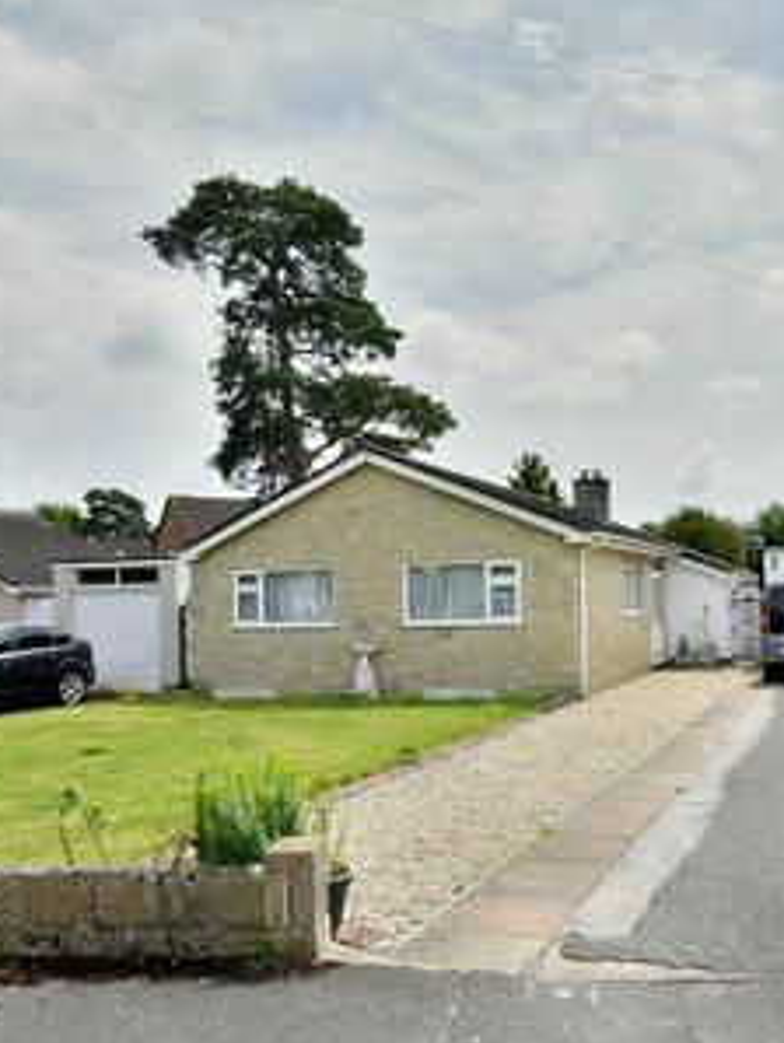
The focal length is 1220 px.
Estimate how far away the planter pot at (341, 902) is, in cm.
668.4
